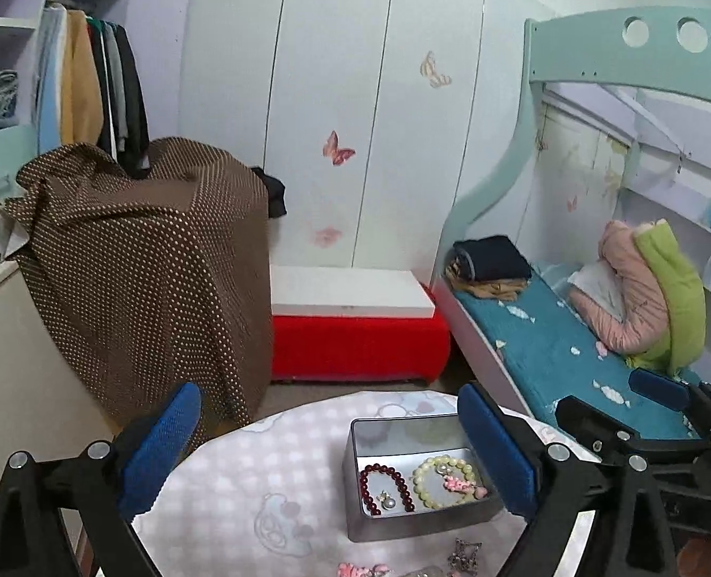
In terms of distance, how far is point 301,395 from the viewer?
1.211 m

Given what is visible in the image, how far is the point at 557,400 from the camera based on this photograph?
0.750 metres

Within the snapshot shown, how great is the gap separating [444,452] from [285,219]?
3.642 ft

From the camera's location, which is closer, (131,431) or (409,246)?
(131,431)

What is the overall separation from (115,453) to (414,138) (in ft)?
4.289

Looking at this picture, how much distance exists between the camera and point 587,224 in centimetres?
145.0

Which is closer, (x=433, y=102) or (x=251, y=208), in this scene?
(x=251, y=208)

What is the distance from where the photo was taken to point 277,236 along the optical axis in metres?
1.281

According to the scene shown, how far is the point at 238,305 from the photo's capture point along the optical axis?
72.1 cm

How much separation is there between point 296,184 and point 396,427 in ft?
3.581

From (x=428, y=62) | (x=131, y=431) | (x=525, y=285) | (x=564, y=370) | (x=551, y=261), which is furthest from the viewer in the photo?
(x=551, y=261)

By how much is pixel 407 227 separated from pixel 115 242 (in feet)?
3.632

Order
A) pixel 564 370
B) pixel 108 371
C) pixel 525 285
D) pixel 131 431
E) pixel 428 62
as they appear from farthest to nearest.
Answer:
pixel 525 285 > pixel 428 62 > pixel 564 370 > pixel 108 371 > pixel 131 431

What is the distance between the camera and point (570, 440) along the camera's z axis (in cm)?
32.2

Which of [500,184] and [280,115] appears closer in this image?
[280,115]

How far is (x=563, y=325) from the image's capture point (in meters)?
1.112

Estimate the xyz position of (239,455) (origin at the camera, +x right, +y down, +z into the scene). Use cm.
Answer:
(-11.0, 16.4, 27.5)

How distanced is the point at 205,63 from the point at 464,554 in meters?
1.402

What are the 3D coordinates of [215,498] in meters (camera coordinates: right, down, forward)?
(-0.121, 0.189, 0.229)

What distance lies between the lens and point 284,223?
4.138 ft

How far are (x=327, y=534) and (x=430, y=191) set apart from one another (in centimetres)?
126.9

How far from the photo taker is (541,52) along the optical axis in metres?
0.909

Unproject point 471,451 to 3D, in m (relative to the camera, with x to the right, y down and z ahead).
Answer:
(0.128, 0.174, 0.307)
